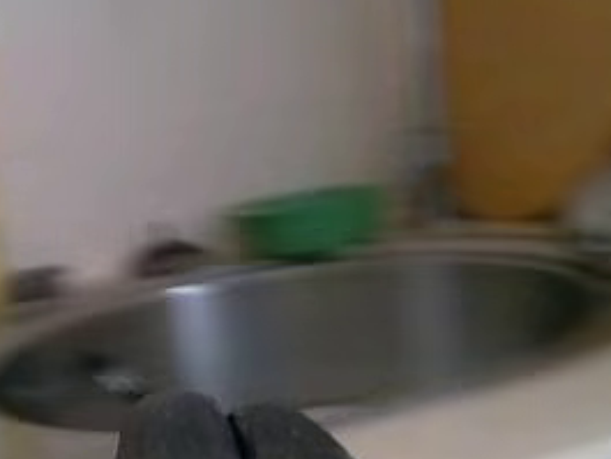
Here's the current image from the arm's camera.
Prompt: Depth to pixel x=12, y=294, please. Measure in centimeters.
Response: I'd estimate 74.9 cm.

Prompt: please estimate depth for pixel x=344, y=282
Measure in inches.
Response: It's 30.1 in away.

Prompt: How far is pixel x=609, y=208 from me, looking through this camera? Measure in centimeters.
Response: Pixel x=609, y=208 sits about 62.8 cm away.

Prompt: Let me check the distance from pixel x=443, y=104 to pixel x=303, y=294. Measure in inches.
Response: Best guess: 8.5 in.

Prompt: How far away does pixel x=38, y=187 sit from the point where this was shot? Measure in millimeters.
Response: The depth is 783 mm.

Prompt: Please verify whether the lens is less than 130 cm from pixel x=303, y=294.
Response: yes

